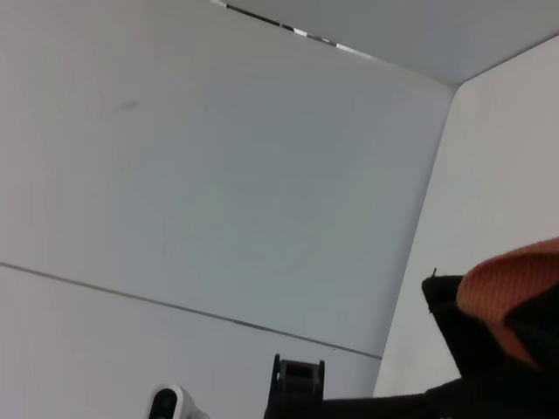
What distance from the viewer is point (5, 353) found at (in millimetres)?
669

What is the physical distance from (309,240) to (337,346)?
15.5 centimetres

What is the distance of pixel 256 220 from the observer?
0.72 meters

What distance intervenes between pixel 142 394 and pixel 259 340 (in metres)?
0.17

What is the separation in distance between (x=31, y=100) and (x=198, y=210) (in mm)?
249

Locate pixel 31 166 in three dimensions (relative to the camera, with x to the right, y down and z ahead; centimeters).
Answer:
(-32.0, -5.6, 67.5)

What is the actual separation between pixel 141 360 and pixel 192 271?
0.435ft

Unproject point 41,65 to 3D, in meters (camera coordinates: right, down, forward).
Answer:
(-0.308, -0.183, 0.676)

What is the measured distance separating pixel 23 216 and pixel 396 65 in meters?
0.54

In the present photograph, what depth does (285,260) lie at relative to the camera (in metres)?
0.73

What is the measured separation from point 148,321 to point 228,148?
0.831 ft

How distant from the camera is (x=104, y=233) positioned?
27.19 inches

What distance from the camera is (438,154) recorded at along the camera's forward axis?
759mm

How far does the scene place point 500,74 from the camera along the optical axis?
0.66 meters

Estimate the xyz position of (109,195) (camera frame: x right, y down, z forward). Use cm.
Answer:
(-22.8, -2.0, 69.1)

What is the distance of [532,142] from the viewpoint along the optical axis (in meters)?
0.55

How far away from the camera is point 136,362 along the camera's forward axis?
0.70 m

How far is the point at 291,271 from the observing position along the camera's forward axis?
73.4 cm
